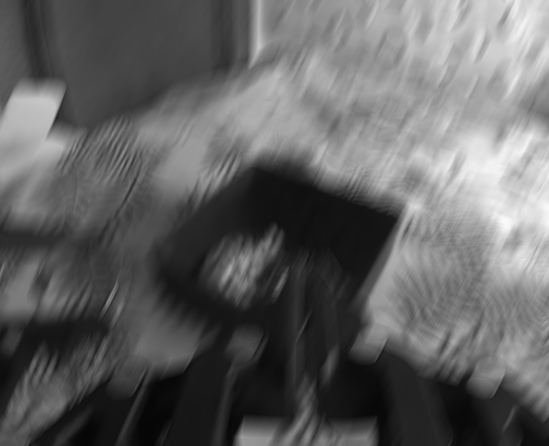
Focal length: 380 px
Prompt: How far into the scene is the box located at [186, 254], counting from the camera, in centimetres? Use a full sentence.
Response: The distance between the lens and the box located at [186, 254] is 26.7 cm.

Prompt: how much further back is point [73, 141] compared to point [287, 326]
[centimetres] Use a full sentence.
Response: Relative to point [287, 326], point [73, 141] is further back by 60.8 cm.

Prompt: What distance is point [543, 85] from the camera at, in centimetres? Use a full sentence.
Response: Seen from the camera, point [543, 85] lies at a depth of 148.1 cm.

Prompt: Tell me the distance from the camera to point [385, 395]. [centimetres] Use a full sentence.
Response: The range from the camera to point [385, 395] is 6.9 cm.

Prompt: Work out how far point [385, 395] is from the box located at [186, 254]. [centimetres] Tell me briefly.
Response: Straight-line distance, point [385, 395] to the box located at [186, 254]: 21.5 cm.

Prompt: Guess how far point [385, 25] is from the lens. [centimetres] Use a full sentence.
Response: Measured from the camera, point [385, 25] is 178.6 cm away.

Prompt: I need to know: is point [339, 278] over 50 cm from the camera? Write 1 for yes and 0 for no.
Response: 0

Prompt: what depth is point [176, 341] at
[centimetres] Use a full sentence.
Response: Point [176, 341] appears at a camera distance of 24.7 cm.

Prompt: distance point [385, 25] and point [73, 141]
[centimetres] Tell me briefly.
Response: Straight-line distance, point [385, 25] to point [73, 141]: 175.2 cm.

